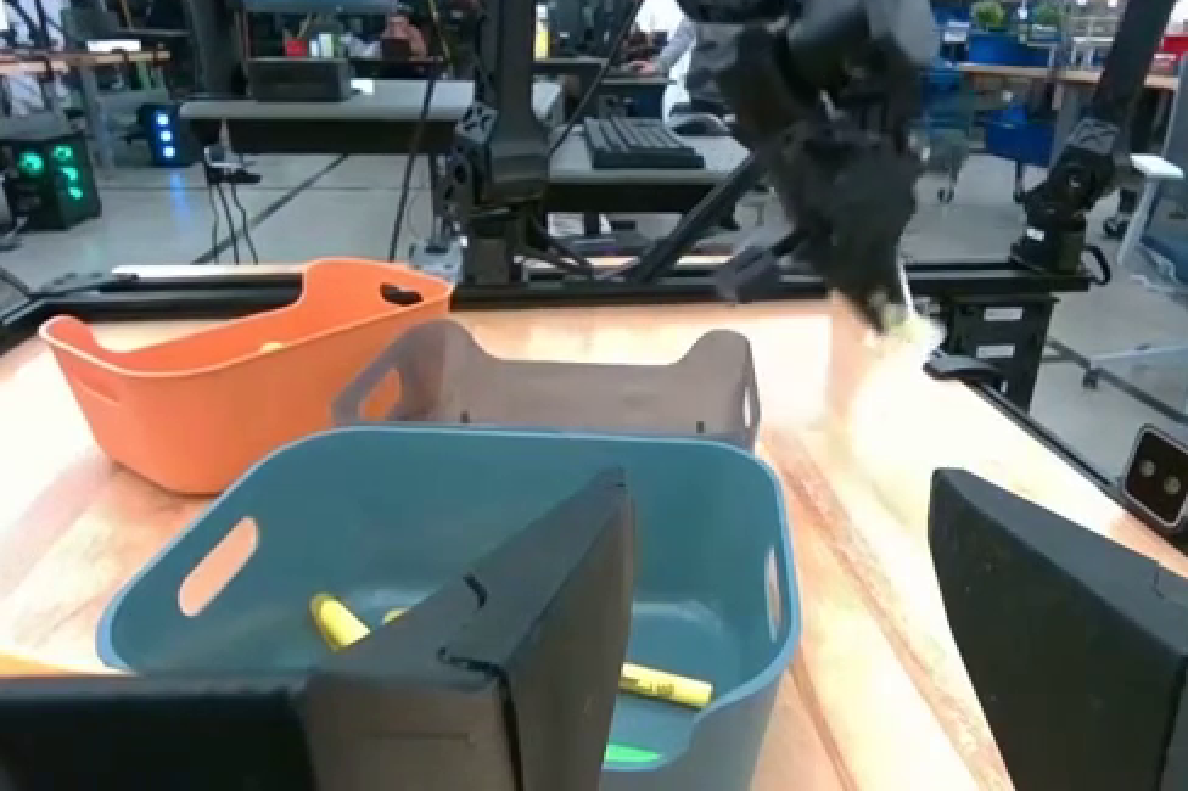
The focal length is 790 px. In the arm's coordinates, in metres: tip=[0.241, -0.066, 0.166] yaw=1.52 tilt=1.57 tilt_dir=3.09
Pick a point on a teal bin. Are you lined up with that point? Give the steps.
Teal bin: at (429, 509)
Where the gripper would land if it went straight down: below the image
Error right in the image ≈ -0.124 m
Error up in the image ≈ 0.203 m
Image right, in the arm's axes = (cos(yaw), sin(yaw)) = (cos(1.52), sin(1.52)) = (0.051, 0.999)
Image up, in the arm's axes = (-sin(yaw), cos(yaw)) = (-0.999, 0.051)
Move = error right · image right + error up · image up = -0.124 · (0.051, 0.999) + 0.203 · (-0.999, 0.051) = (-0.209, -0.114) m
New position = tip + move = (0.241, -0.066) + (-0.209, -0.114) = (0.032, -0.180) m
Distance to move = √((-0.209)² + (-0.114)²) = 0.238 m
Lined up (within 0.02 m)? 0.238 ≥ 0.02, so no
